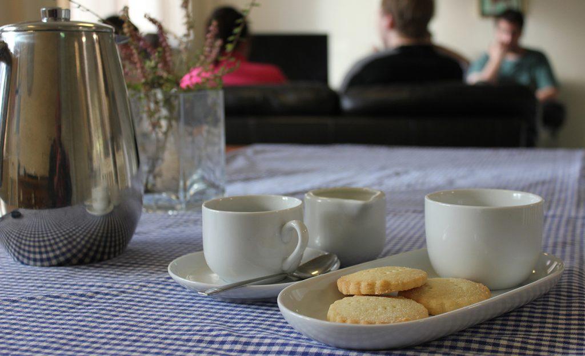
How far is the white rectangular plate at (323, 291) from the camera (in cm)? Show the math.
Endpoints: (295, 329), (560, 259)
True size: about 19.0 cm
Size in the image = sqrt((560 - 295)^2 + (329 - 259)^2) = 274 px
Focal length: about 620 px
Distance from the camera = focal length * true size / size in the image = 620 * 19.0 / 274 = 43.0 cm
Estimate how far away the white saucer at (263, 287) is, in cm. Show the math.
Endpoints: (168, 271), (339, 266)
True size: about 15.0 cm
Size in the image = sqrt((339 - 168)^2 + (271 - 266)^2) = 171 px
Distance from the camera = focal length * true size / size in the image = 620 * 15.0 / 171 = 54.4 cm
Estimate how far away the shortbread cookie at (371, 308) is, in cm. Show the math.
Endpoints: (327, 311), (428, 311)
True size: about 6.7 cm
Size in the image = 428 - 327 = 101 px
Distance from the camera = focal length * true size / size in the image = 620 * 6.7 / 101 = 41.1 cm
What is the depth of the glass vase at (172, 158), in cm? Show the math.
Endpoints: (178, 91), (178, 211)
True size: about 17.0 cm
Size in the image = 211 - 91 = 120 px
Distance from the camera = focal length * true size / size in the image = 620 * 17.0 / 120 = 87.8 cm
